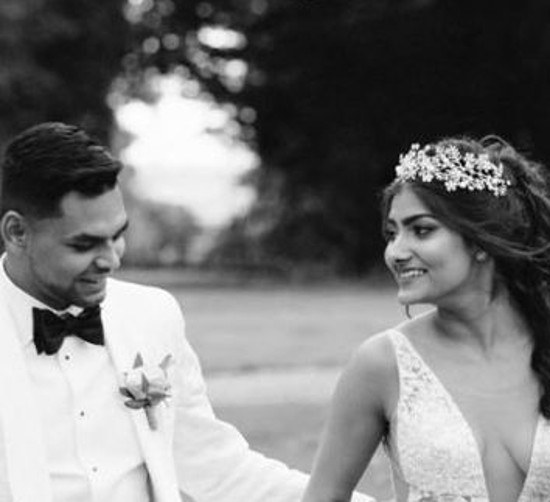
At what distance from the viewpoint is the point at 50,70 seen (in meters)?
41.8

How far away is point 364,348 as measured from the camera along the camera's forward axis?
3.81 m

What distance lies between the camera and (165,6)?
44978mm

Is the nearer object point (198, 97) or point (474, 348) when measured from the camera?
point (474, 348)

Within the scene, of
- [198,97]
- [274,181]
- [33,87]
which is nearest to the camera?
[33,87]

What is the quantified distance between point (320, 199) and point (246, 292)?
13389 millimetres

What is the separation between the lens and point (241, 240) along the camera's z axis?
206 ft

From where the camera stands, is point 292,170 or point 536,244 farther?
point 292,170

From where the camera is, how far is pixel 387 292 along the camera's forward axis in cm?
3664

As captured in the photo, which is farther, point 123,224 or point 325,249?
point 325,249

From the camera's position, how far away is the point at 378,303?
31.7 metres

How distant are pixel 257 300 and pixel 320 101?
11.7 m

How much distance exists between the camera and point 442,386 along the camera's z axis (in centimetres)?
374

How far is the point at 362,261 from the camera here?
48448 mm

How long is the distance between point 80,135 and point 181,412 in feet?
2.44

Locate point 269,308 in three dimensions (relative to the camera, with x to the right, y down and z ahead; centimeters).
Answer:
(-9, 95, 3051)

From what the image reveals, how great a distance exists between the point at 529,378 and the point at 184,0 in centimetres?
4151

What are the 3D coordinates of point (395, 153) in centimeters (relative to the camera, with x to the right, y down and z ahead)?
(290, -236, 4460)

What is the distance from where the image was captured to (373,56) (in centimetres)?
4314

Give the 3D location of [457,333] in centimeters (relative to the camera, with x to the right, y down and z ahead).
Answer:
(38, 17, 383)

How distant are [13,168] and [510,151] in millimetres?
1087

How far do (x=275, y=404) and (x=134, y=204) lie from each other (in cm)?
5832

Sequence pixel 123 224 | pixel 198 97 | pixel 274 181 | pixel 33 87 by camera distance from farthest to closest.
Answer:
pixel 274 181, pixel 198 97, pixel 33 87, pixel 123 224
